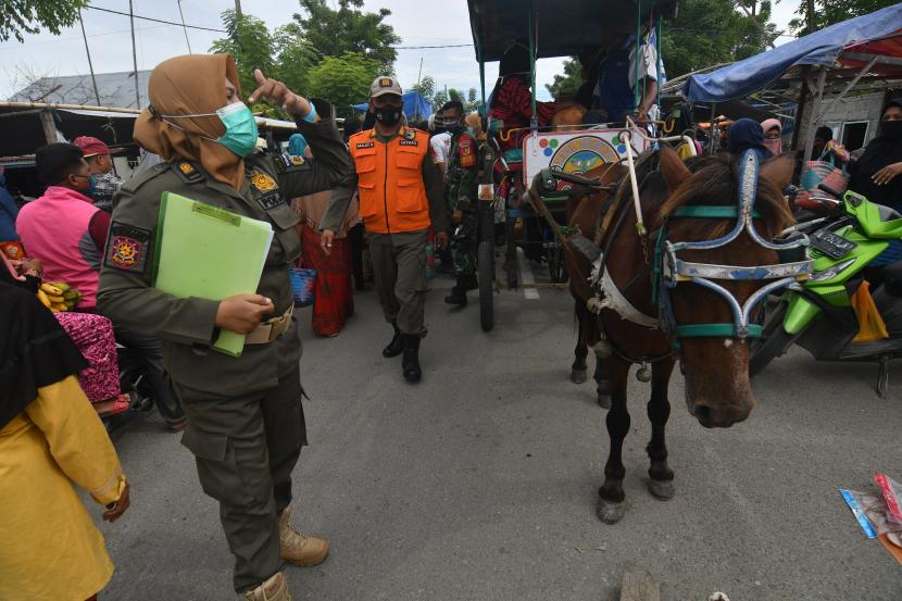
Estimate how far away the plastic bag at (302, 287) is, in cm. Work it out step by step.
Edges: (302, 267), (302, 307)
Actual size ≈ 38.8 cm
Size in pixels = 307 - 267 = 40 px
Focal length ≈ 480 px
Depth = focal length * actual size / size in pixels = 480 * 38.8 / 40 = 465.6 cm
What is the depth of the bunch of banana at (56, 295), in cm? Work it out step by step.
Edges: (38, 295), (80, 295)
Actual size ≈ 25.4 cm
Size in pixels = 80 - 38 = 42 px
Depth = focal length * actual size / size in pixels = 480 * 25.4 / 42 = 290.3 cm
